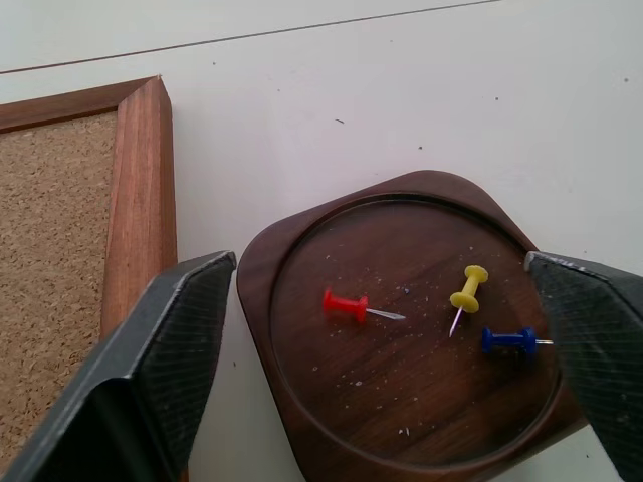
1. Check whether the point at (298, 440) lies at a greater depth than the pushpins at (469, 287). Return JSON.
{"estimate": false}
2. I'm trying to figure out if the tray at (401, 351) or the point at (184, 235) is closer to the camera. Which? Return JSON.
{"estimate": "tray at (401, 351)"}
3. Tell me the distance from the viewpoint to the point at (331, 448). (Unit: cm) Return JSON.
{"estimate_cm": 10.1}
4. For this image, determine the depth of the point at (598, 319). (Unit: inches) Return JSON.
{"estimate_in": 2.9}
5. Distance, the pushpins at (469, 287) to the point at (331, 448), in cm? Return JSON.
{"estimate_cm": 6.2}
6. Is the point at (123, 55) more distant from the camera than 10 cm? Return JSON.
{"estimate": true}
